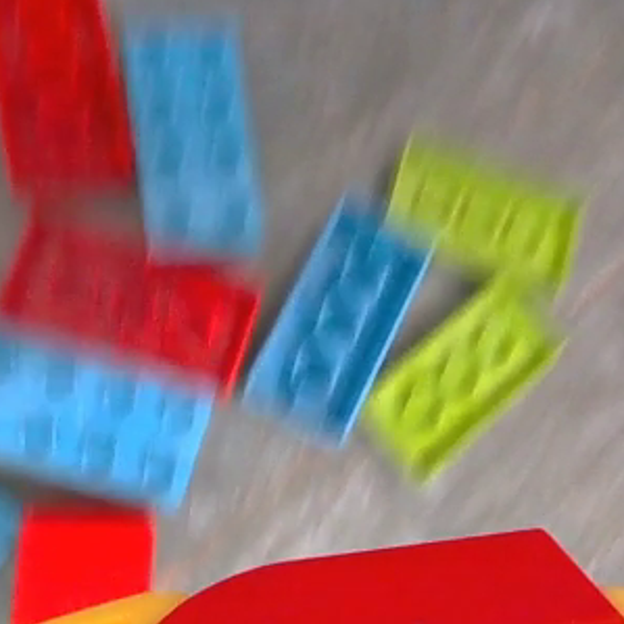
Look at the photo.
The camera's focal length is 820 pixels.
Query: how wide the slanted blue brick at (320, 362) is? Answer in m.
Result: 0.032 m
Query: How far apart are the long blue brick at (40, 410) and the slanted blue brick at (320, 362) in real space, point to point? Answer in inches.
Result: 3.0 in
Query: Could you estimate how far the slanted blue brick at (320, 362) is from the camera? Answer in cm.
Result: 23.4 cm
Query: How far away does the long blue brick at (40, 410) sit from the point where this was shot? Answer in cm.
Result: 21.0 cm
